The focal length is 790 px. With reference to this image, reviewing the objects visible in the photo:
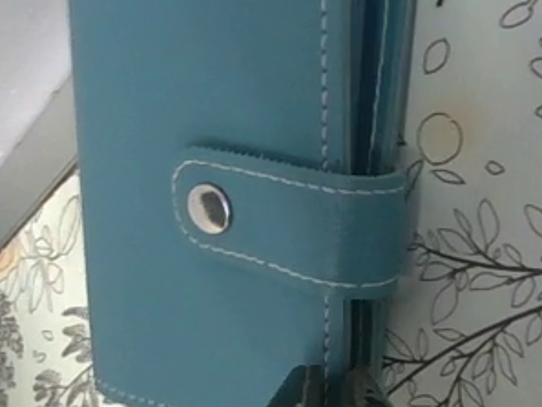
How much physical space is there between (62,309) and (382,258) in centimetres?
13.0

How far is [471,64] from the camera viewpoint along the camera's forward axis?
130 mm

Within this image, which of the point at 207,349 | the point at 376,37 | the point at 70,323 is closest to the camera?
the point at 376,37

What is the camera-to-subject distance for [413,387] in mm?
146

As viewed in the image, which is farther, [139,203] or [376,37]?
[139,203]

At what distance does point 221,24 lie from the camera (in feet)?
0.466

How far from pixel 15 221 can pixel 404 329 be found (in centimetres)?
14.4

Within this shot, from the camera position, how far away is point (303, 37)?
0.132m

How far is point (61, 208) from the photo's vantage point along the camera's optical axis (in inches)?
8.93

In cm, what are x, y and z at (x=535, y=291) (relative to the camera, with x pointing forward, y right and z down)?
(12.6, 4.3, 1.4)

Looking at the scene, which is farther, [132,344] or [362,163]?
[132,344]

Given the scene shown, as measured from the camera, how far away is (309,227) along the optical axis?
0.135 metres

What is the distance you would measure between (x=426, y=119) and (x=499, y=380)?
4.7cm

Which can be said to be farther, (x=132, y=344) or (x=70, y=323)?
(x=70, y=323)

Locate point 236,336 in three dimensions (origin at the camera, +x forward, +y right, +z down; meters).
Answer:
(0.153, -0.007, 0.026)

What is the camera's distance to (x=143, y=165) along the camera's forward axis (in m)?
0.161

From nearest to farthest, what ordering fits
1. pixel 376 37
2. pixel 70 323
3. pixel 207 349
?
pixel 376 37, pixel 207 349, pixel 70 323

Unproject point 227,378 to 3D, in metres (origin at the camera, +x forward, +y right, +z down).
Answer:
(0.158, -0.009, 0.035)

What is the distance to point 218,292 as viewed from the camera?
0.507 ft

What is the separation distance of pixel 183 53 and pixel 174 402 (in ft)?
0.240

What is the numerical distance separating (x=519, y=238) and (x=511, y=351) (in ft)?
0.065

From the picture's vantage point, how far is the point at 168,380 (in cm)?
16.9

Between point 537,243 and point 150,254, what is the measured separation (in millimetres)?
79
